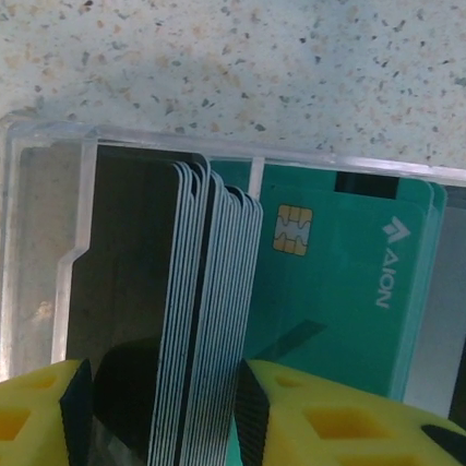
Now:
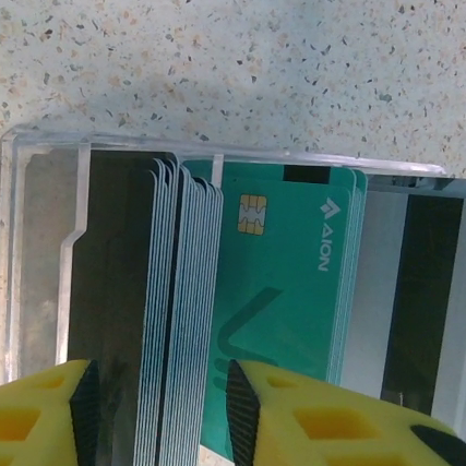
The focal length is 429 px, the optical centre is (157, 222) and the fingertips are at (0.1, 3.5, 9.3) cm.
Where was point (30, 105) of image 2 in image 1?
[66, 89]
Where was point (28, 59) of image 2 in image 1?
[65, 35]
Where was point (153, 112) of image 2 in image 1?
[204, 98]
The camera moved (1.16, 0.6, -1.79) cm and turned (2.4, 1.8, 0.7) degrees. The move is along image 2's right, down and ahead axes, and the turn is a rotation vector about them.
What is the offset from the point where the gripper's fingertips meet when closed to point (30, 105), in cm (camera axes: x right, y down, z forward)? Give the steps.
Same point in image 1: (66, 89)
Lens distortion: small
Corrected for the turn = (66, 89) rotated by (-2.4, -1.8, -0.7) degrees = (51, 109)
Disparity in x = 51 - 30 = 21 px
Pixels from centre = 51 - 157 = -106 px
Depth = (focal length * move right - pixels from centre * move ahead) / disparity = (429 * 1.16 - (-106) * (-1.79)) / 21 = (497.64 - 189.74) / 21 = 307.9 / 21 = 14.7 cm
Right of the camera = (x - centre x) * depth / focal length = (30 - 157) * 14.7 / 429 = -4.4 cm
Down from the camera = (y - centre y) * depth / focal length = (105 - 222) * 14.7 / 429 = -4.0 cm
Offset = (right, down, depth) - fingertips = (-4.4, -4.0, 14.7) - (0.1, 3.5, 9.3) = (-4.5, -7.5, 5.4) cm
Is that point where the fingertips would close? no
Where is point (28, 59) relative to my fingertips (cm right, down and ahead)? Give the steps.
Same point in image 1: (65, 35)
Lens distortion: small
Corrected for the turn = (65, 35) rotated by (-2.4, -1.8, -0.7) degrees = (50, 56)
Disparity in x = 50 - 28 = 22 px
Pixels from centre = 50 - 157 = -107 px
Depth = (focal length * move right - pixels from centre * move ahead) / disparity = (429 * 1.16 - (-107) * (-1.79)) / 22 = (497.64 - 191.53) / 22 = 306.11 / 22 = 13.9 cm
Right of the camera = (x - centre x) * depth / focal length = (28 - 157) * 13.9 / 429 = -4.2 cm
Down from the camera = (y - centre y) * depth / focal length = (59 - 222) * 13.9 / 429 = -5.3 cm
Offset = (right, down, depth) - fingertips = (-4.2, -5.3, 13.9) - (0.1, 3.5, 9.3) = (-4.3, -8.8, 4.6) cm
Is that point where the fingertips would close? no
